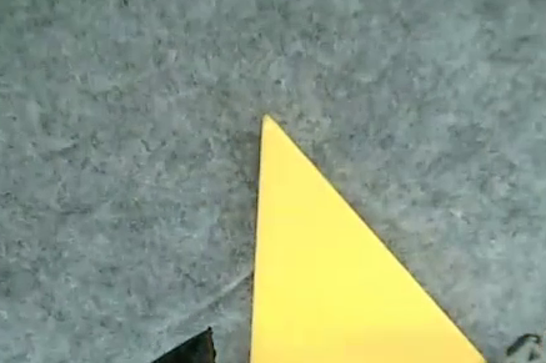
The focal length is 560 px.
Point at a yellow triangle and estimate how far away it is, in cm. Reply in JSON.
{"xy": [359, 353], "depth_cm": 11.9}
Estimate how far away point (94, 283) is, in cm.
13.0
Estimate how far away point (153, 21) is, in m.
0.118
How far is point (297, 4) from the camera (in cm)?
11.4
